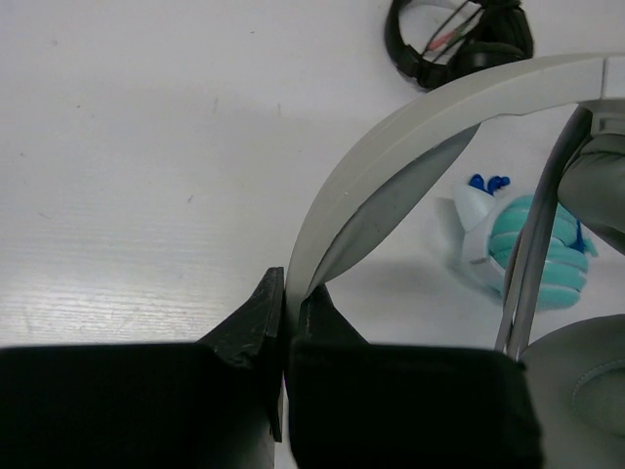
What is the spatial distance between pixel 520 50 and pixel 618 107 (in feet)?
1.263

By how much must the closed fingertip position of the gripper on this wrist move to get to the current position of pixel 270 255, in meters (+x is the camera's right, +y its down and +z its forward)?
(-0.033, -0.001, 0.206)

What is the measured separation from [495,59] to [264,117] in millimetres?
256

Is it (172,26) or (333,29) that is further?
(333,29)

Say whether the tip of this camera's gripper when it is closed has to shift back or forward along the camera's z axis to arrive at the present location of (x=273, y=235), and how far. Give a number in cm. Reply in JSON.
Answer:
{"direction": "forward", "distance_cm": 21.2}

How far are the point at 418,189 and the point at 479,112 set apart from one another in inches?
1.05

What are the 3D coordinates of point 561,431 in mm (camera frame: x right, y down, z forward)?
(87, 68, 133)

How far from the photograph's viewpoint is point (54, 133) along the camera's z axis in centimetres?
33.1

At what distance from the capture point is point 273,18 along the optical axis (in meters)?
0.425

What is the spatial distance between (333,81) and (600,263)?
0.389 m

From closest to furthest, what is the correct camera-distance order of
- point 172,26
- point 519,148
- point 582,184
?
1. point 582,184
2. point 172,26
3. point 519,148

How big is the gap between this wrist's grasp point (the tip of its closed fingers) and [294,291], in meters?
0.041

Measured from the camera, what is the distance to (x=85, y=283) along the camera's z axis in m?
0.309

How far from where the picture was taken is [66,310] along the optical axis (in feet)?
0.985

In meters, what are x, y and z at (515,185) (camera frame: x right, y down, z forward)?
(0.244, -0.064, 0.458)

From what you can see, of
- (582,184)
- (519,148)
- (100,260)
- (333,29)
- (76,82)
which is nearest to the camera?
(582,184)

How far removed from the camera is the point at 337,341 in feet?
0.256

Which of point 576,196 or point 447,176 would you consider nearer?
point 576,196

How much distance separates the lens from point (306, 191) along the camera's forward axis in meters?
0.382

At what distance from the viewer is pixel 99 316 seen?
12.03 inches

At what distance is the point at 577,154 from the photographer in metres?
0.125

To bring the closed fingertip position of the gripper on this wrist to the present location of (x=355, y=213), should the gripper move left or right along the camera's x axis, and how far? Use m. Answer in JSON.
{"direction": "right", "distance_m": 0.017}

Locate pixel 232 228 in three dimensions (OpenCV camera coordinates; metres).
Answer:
(-0.073, -0.009, 0.353)

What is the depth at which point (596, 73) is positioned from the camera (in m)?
0.079

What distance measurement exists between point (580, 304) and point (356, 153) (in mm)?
464

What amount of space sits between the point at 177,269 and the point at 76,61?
218mm

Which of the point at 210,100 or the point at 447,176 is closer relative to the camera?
the point at 210,100
